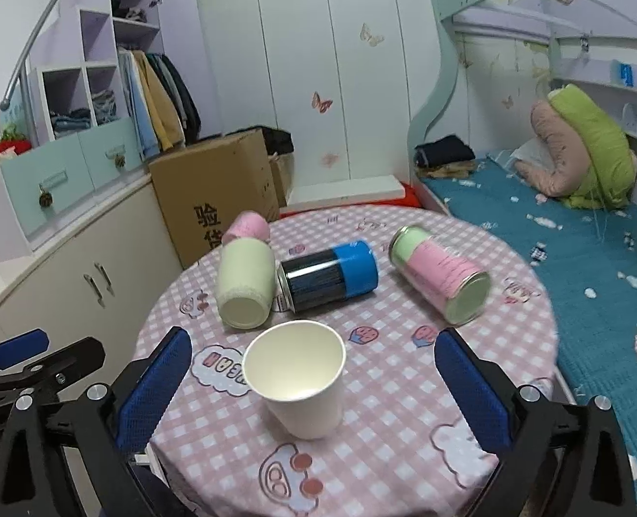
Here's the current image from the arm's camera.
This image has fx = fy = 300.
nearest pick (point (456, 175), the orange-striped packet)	no orange-striped packet visible
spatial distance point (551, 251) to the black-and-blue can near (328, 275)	0.91 meters
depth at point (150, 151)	1.16 meters
